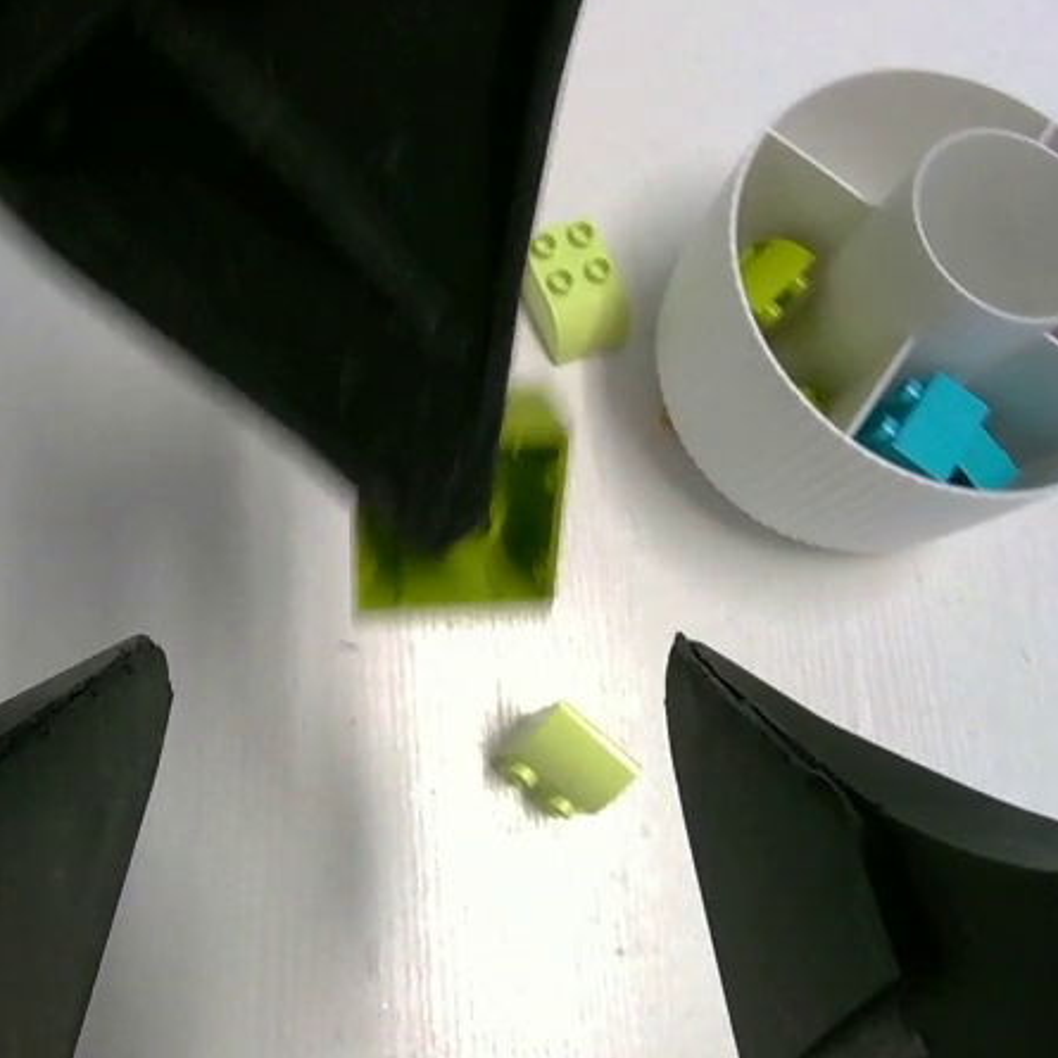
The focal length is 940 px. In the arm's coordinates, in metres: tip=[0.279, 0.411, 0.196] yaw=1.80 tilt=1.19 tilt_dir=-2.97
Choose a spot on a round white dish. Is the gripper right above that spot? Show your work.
Round white dish: at (766, 438)
Where the gripper would land: (355, 759)
Gap right in the image ≈ 0.119 m
Gap up in the image ≈ 0.093 m
Image right, in the arm's axes = (cos(yaw), sin(yaw)) = (cos(1.80), sin(1.80)) = (-0.227, 0.974)
Image up, in the arm's axes = (-sin(yaw), cos(yaw)) = (-0.974, -0.227)
Move = gap right · image right + gap up · image up = 0.119 · (-0.227, 0.974) + 0.093 · (-0.974, -0.227) = (-0.118, 0.095) m
Goal = tip + move = (0.279, 0.411) + (-0.118, 0.095) = (0.161, 0.506) m
Length of the move = √((-0.118)² + 0.095²) = 0.151 m
Lined up (within 0.02 m)? 0.151 ≥ 0.02, so no
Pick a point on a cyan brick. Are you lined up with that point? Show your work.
Cyan brick: at (935, 426)
Where the gripper would land: (355, 759)
Gap right in the image ≈ 0.162 m
Gap up in the image ≈ 0.092 m
Image right, in the arm's axes = (cos(yaw), sin(yaw)) = (cos(1.80), sin(1.80)) = (-0.227, 0.974)
Image up, in the arm's axes = (-sin(yaw), cos(yaw)) = (-0.974, -0.227)
Move = gap right · image right + gap up · image up = 0.162 · (-0.227, 0.974) + 0.092 · (-0.974, -0.227) = (-0.126, 0.137) m
Goal = tip + move = (0.279, 0.411) + (-0.126, 0.137) = (0.153, 0.548) m
Length of the move = √((-0.126)² + 0.137²) = 0.186 m
Lined up (within 0.02 m)? 0.186 ≥ 0.02, so no
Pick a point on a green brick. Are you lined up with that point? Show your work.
Green brick: at (781, 279)
Where the gripper would land: (355, 759)
Gap right in the image ≈ 0.127 m
Gap up in the image ≈ 0.147 m
Image right, in the arm's axes = (cos(yaw), sin(yaw)) = (cos(1.80), sin(1.80)) = (-0.227, 0.974)
Image up, in the arm's axes = (-sin(yaw), cos(yaw)) = (-0.974, -0.227)
Move = gap right · image right + gap up · image up = 0.127 · (-0.227, 0.974) + 0.147 · (-0.974, -0.227) = (-0.172, 0.090) m
Goal = tip + move = (0.279, 0.411) + (-0.172, 0.090) = (0.107, 0.501) m
Length of the move = √((-0.172)² + 0.090²) = 0.194 m
Lined up (within 0.02 m)? 0.194 ≥ 0.02, so no
